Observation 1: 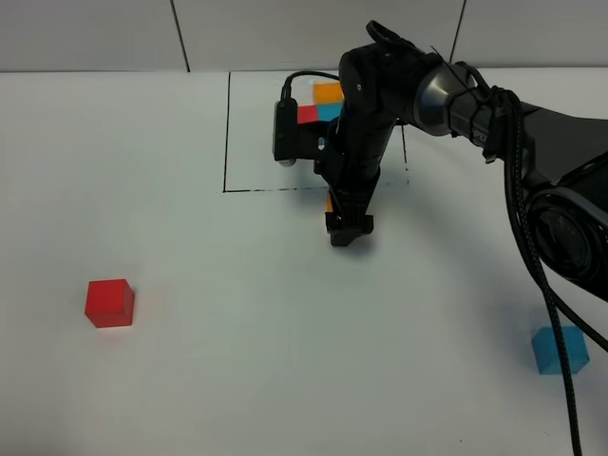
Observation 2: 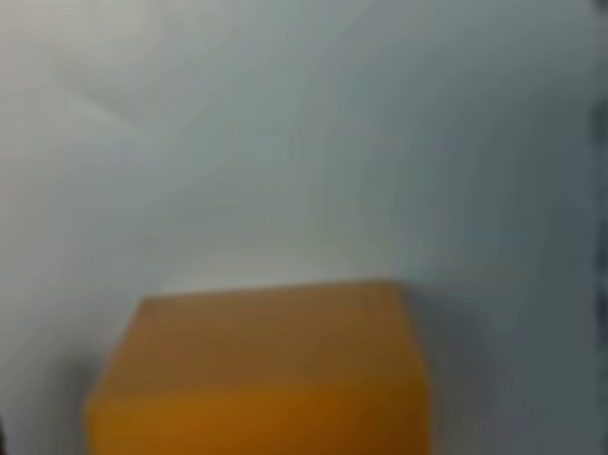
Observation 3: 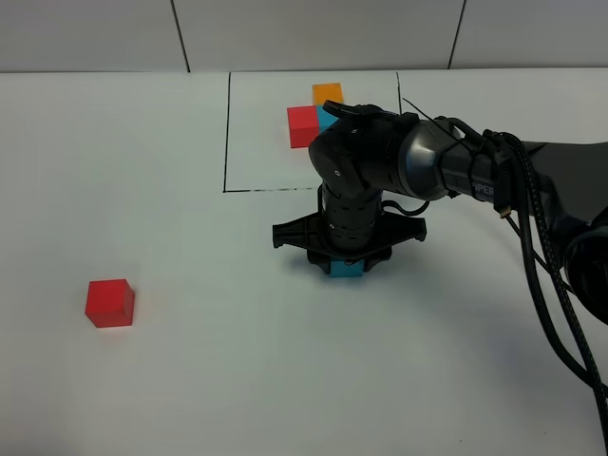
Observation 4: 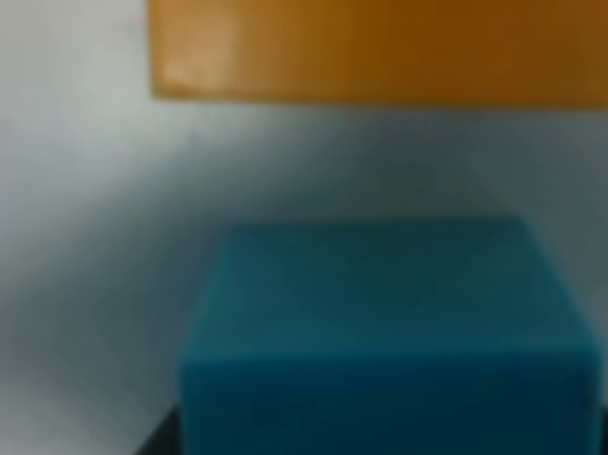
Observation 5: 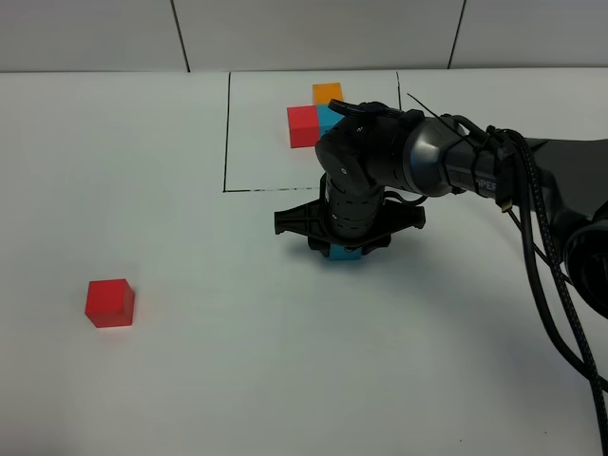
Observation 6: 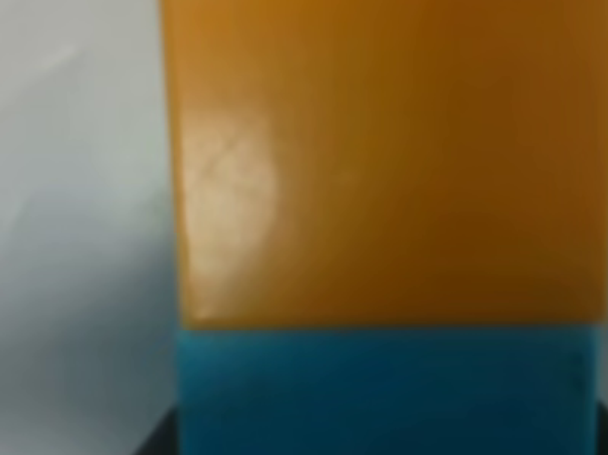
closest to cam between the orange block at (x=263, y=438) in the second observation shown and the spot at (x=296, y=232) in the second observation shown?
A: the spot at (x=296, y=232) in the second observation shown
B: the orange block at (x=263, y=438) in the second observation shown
B

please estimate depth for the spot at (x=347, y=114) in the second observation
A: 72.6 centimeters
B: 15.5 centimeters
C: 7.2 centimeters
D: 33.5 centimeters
B

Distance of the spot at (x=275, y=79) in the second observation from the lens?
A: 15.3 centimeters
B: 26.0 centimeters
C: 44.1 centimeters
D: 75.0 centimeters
A

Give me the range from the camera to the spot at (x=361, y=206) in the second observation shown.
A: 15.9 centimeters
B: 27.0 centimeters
A

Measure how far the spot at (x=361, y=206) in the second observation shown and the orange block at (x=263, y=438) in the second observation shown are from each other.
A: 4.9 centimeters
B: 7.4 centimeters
A

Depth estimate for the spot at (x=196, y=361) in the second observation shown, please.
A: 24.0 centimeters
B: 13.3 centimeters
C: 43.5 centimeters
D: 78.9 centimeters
B

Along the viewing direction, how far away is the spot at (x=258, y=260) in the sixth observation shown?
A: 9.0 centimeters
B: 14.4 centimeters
A

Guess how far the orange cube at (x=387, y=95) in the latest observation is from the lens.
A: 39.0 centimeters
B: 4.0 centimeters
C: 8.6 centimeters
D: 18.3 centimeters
C

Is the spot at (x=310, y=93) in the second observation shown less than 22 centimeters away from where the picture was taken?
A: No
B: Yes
B

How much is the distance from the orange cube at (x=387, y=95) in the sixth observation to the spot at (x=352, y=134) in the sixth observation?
0.5 centimeters

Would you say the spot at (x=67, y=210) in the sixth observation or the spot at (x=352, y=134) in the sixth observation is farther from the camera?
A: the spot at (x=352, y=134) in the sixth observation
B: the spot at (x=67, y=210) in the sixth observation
B

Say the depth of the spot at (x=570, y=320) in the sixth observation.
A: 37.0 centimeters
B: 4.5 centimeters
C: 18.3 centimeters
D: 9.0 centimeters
D

